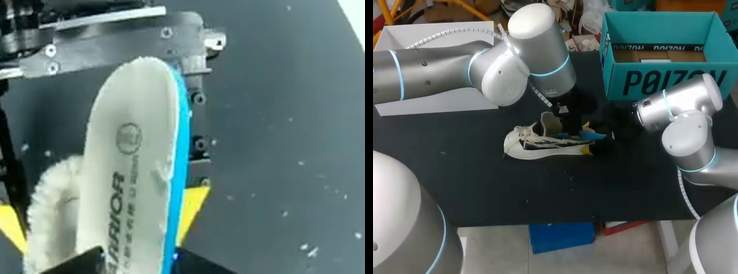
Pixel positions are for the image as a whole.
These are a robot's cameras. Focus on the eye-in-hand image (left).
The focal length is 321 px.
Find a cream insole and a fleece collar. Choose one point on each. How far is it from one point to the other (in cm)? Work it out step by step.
Cream insole: at (134, 205), depth ≈ 11.6 cm
Fleece collar: at (49, 220), depth ≈ 14.2 cm
Difference in the image plane ≈ 4.3 cm
Depth difference = 14.2 - 11.6 = 2.6 cm
Straight-line distance = √(difference in the image plane² + depth difference²) = √(4.3² + 2.6²) = 5.0 cm
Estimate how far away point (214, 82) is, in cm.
20.5
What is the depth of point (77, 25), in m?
0.117
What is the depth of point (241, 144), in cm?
19.3
